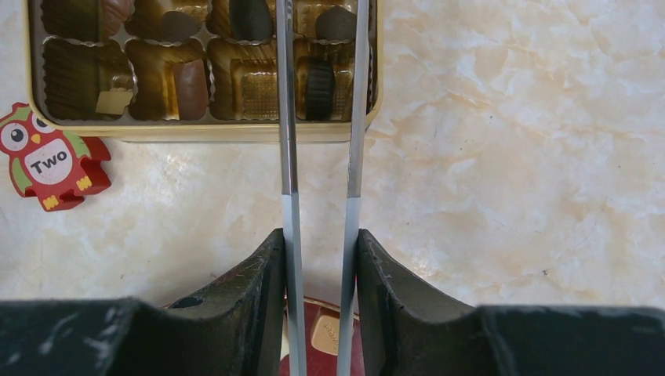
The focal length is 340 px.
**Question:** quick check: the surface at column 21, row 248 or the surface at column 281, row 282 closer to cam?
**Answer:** The surface at column 281, row 282.

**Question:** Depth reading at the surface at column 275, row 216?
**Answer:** 229 mm.

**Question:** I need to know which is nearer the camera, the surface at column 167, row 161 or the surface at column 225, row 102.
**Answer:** The surface at column 225, row 102.

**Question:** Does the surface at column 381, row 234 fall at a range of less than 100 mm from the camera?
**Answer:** No.

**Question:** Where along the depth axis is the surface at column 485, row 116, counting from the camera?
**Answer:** 225 mm.

